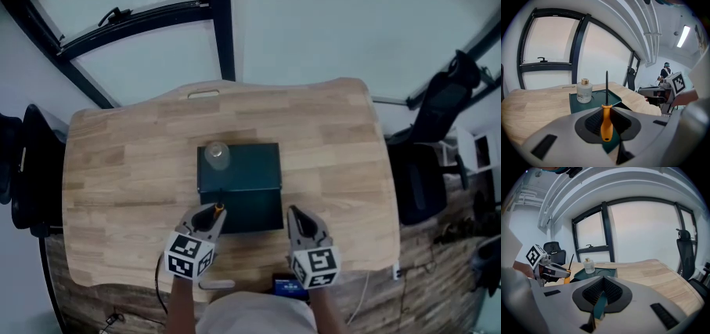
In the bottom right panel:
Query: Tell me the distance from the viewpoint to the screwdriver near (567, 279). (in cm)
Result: around 16.2 cm
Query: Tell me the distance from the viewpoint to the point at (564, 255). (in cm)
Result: around 80.1 cm
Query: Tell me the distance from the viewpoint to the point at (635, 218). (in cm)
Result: around 66.6 cm
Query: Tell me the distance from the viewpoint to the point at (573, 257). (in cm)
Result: around 105.3 cm
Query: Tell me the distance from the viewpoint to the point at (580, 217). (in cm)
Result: around 93.0 cm
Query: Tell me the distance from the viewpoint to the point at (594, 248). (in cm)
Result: around 98.8 cm
